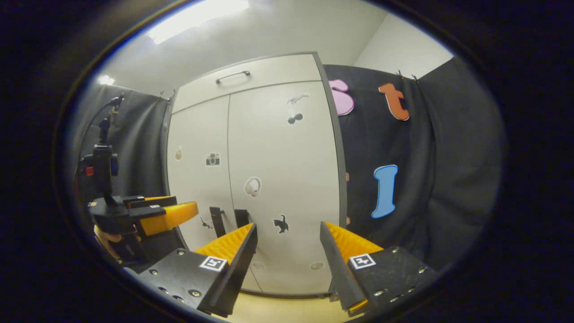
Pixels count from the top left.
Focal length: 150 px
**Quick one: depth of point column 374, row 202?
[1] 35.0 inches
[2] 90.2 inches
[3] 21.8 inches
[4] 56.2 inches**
3

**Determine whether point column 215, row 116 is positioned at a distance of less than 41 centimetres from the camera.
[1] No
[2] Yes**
2

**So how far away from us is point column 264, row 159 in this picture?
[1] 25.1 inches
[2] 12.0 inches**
2

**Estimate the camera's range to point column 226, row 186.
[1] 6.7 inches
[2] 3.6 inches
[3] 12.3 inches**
3

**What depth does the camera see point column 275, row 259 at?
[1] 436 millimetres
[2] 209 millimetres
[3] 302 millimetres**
3

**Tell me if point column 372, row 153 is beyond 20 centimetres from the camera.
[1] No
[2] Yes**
2

